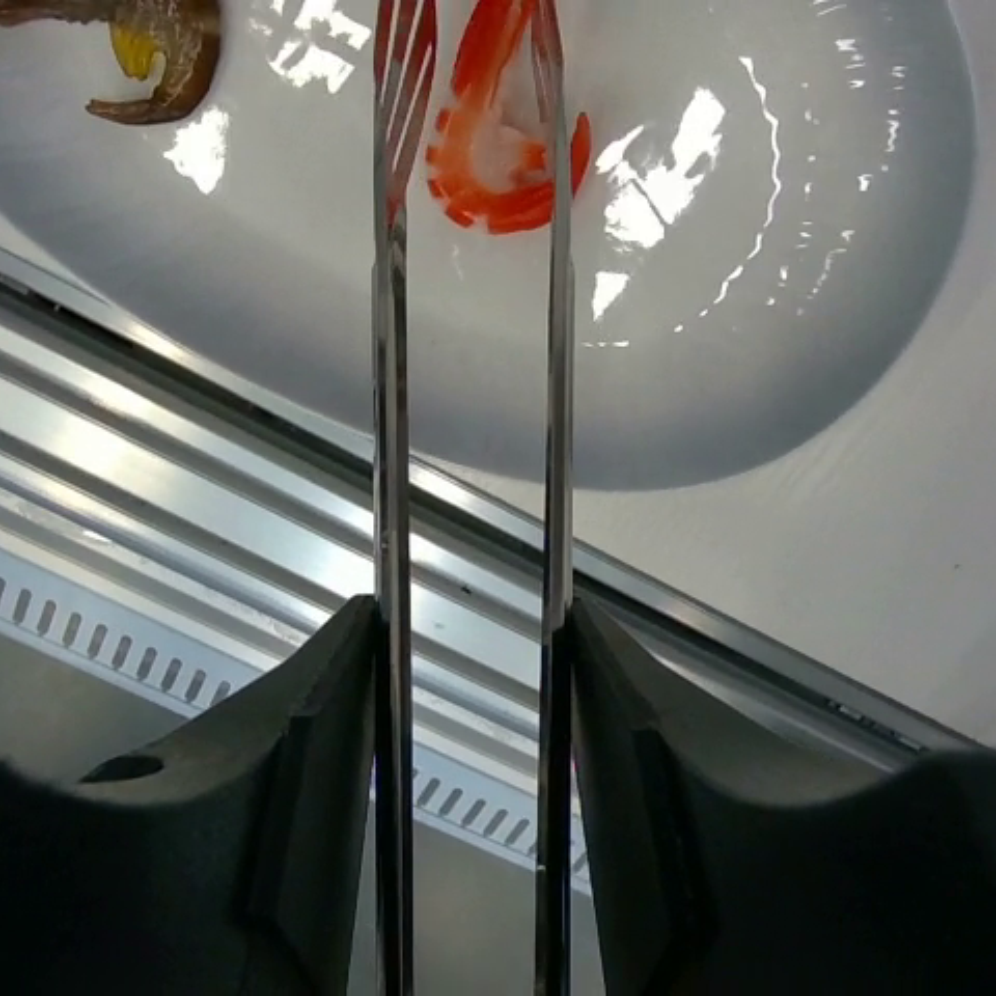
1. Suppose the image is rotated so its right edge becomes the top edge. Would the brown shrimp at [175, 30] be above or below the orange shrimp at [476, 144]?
below
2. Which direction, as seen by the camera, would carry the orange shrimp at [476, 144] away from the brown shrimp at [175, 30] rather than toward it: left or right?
right
